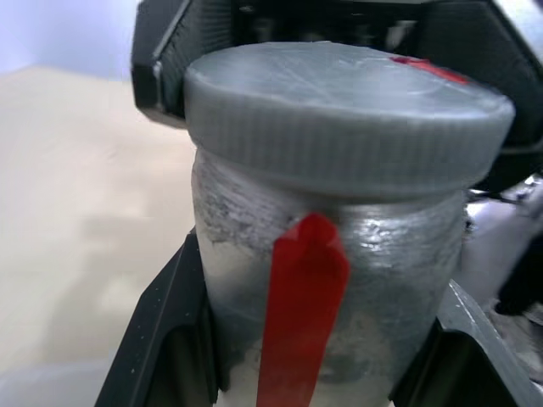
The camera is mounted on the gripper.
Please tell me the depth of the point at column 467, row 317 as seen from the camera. 60 mm
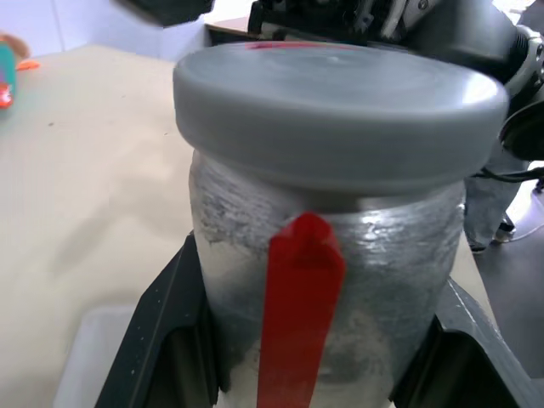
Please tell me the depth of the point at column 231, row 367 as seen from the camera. 64 mm
